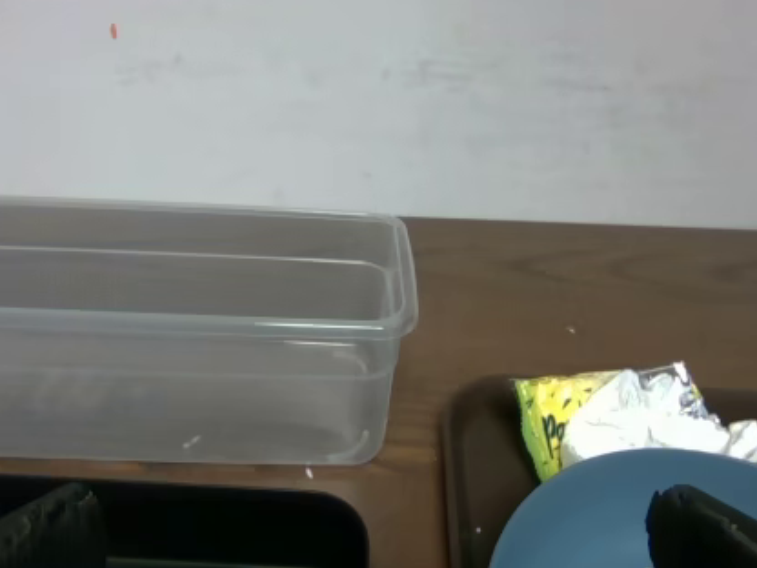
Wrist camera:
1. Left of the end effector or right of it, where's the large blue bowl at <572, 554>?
right
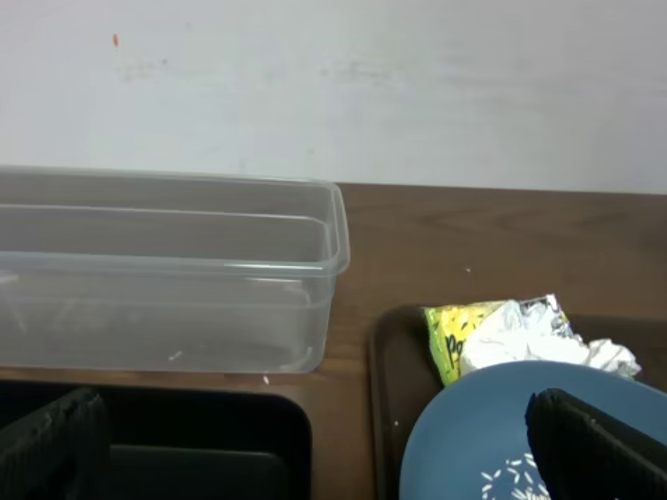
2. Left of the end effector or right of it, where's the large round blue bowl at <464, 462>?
right
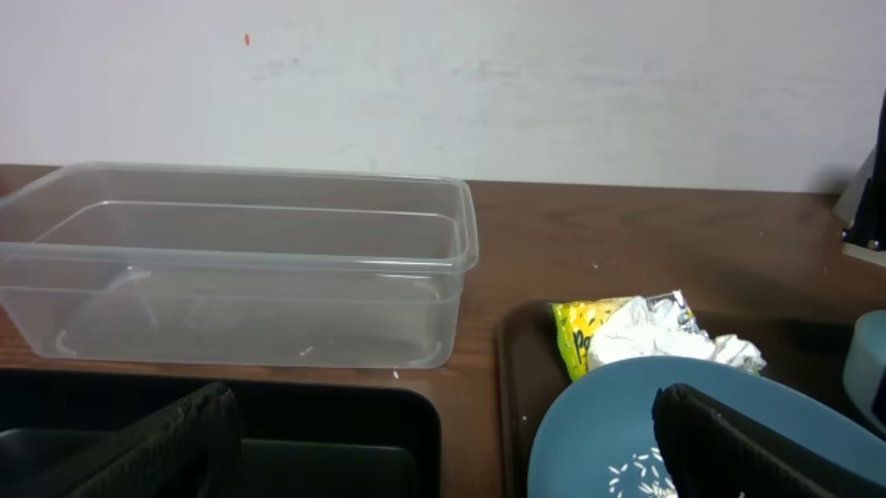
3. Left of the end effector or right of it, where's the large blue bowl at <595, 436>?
right
